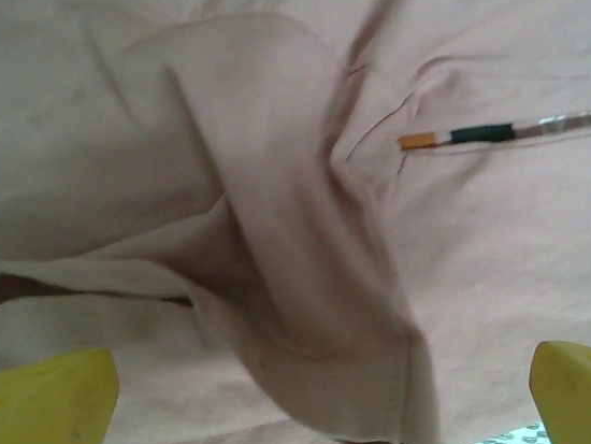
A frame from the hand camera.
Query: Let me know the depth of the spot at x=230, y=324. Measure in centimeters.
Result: Around 14.7 centimeters.
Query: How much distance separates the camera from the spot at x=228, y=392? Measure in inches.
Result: Around 6.1 inches.
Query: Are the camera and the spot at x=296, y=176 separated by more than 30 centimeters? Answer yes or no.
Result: No.
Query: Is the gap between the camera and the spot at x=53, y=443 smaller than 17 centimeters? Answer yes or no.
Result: Yes.
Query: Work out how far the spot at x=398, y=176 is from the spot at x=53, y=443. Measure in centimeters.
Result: Around 13.8 centimeters.
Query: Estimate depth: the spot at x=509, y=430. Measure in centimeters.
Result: Around 16.7 centimeters.
